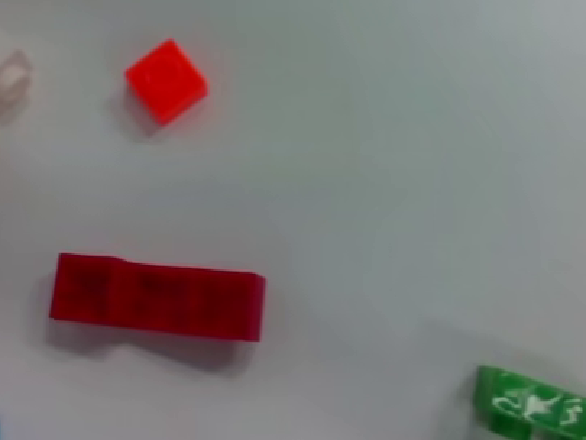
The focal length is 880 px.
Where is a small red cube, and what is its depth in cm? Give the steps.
Location: (168, 83)
Edge pixels: (146, 55), (186, 108)
Size in pixels = √((186 - 146)² + (108 - 55)²) = 66 px
True size ≈ 1.7 cm
Depth = focal length × true size / size in pixels = 880 × 1.7 / 66 = 22.7 cm
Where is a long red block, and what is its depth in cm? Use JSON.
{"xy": [155, 295], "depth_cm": 20.8}
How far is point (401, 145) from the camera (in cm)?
22.4
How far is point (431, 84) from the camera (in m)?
0.228
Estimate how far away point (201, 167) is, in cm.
22.4
